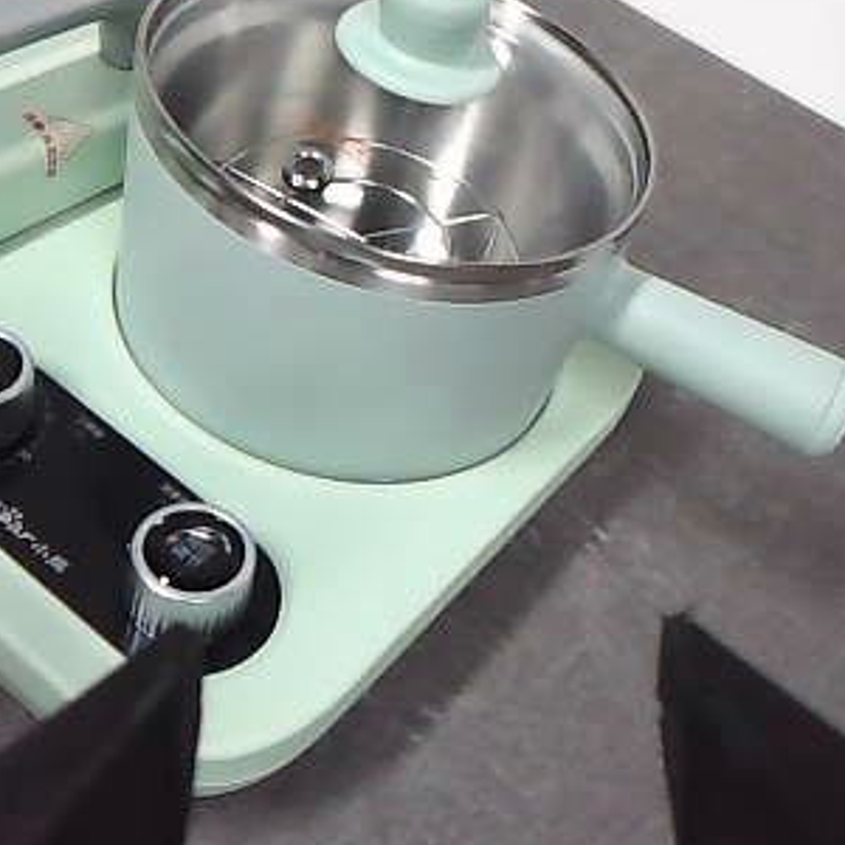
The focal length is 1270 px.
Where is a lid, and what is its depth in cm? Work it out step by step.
Pixel: (277, 52)
Edges: (142, 122), (640, 122)
Apparent span = 640 - 142 = 498 px
Physical span: about 15.4 cm
Depth = focal length * physical span / apparent span = 1270 * 15.4 / 498 = 39.3 cm
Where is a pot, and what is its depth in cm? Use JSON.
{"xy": [297, 294], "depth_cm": 33.8}
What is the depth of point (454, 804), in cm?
38.3
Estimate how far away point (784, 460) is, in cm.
52.8
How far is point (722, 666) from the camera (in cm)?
10.9
